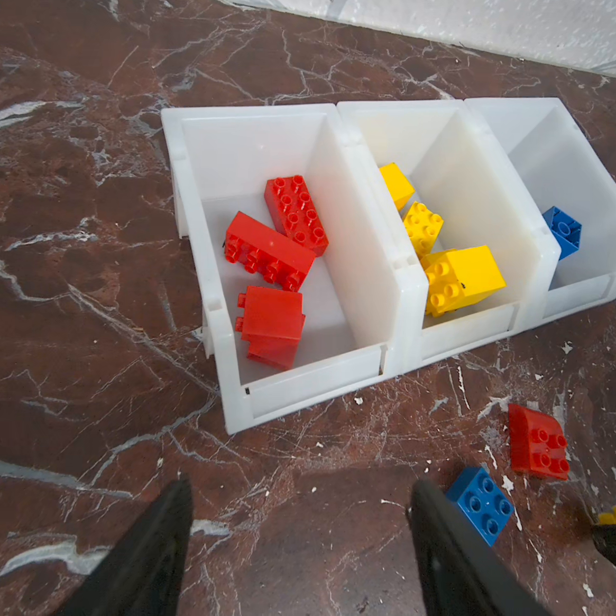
If an object at the centre and the loose red lego at (538, 443) were listed from right to left, would the loose red lego at (538, 443) be listed before or after the centre object?
before
Suppose the picture were reflected as in a mirror. Where would the loose red lego at (538, 443) sit relative to the gripper, right or left?
left
Which way, right or left, should you tell someone standing in front of the camera and facing it to turn so the loose blue lego at (481, 504) is straight ahead?
left
Does moving the loose blue lego at (481, 504) to the image centre require decreasing its x-coordinate?
yes
